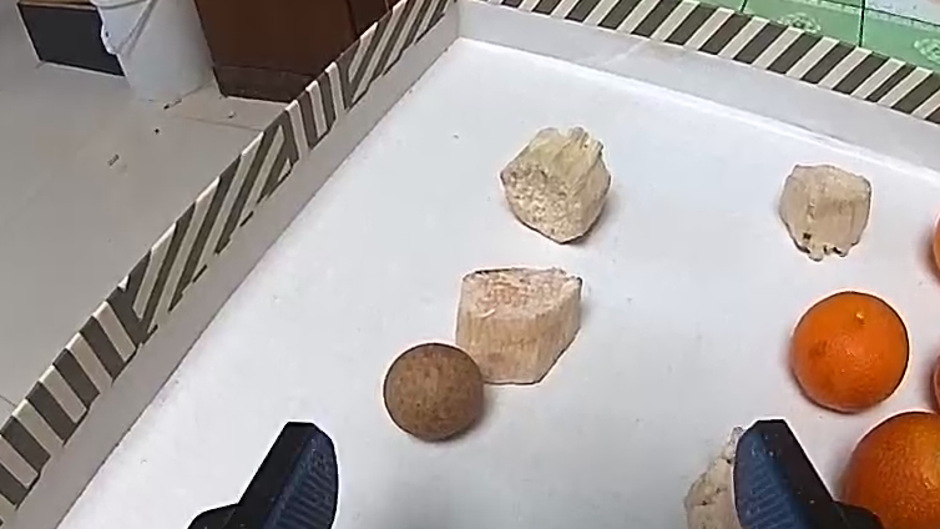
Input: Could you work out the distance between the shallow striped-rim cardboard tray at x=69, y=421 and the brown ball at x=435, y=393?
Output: 9 cm
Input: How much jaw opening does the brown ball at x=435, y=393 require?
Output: 2 cm
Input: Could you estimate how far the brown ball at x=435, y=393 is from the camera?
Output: 17 cm
